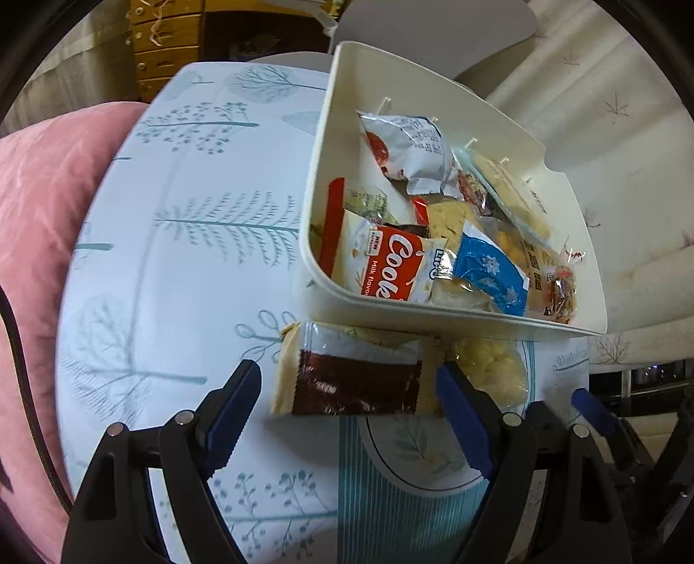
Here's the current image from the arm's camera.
Between the surface at 408,208 and the surface at 267,362, what's the distance? Report lengths in millimetres.
174 millimeters

Could you estimate how far the surface at 408,208 is from the camera? Report lengths in millimetres.
228 millimeters

I'd like to know which is nearer the camera: the surface at 176,445 or the surface at 213,398.
The surface at 176,445

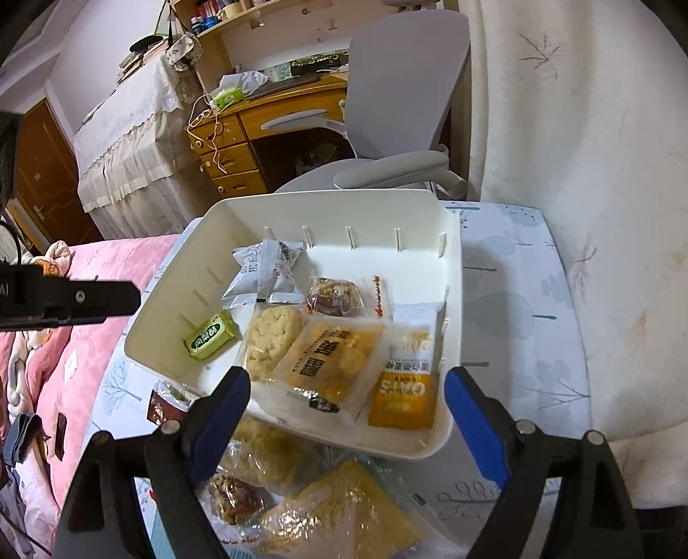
Between the surface at 242,93 and the surface at 291,460, what's the distance? Report lengths in millimetres.
1343 millimeters

Could you estimate how far the surface at 122,354 is from the camera? Report lengths in millimetres.
329 millimeters

I'd like to know which is nearer the camera: the surface at 242,93 or the surface at 187,352.
The surface at 187,352

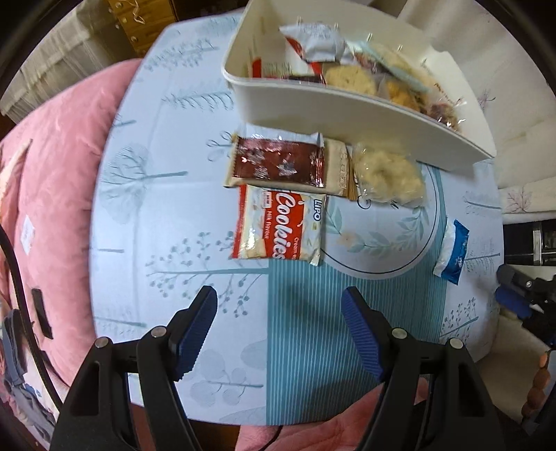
Between the surface at 235,144 and the surface at 299,407, what's the distance? Report lengths in millimetres.
283 millimeters

Could you estimate how far the surface at 236,341 is from the camera? Report lengths in millimetres.
188 millimeters

I'd like to know which is nearer the camera: the surface at 235,144 or the surface at 209,308.
The surface at 209,308

